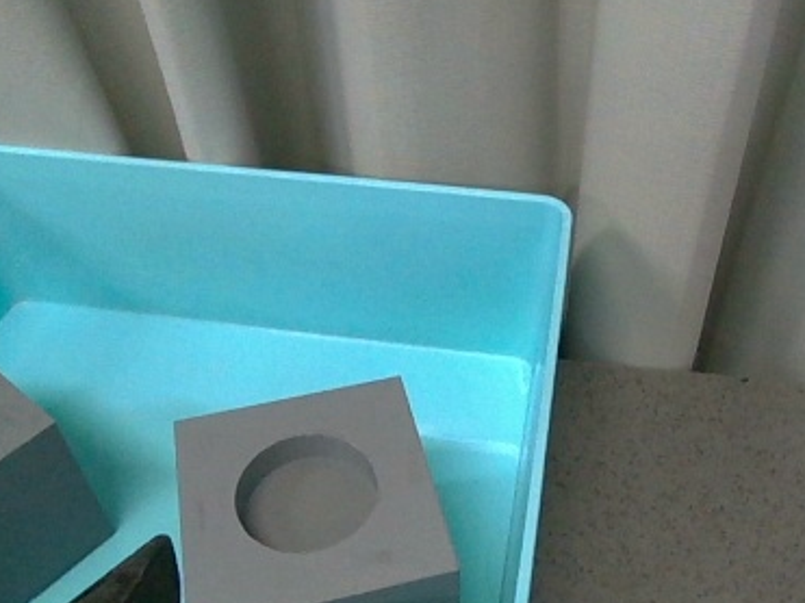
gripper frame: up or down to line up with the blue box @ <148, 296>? Move the gripper down.
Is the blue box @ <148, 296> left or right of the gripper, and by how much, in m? It comes to 0.173m left.
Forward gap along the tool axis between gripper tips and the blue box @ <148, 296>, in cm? About 35.4cm along the axis.
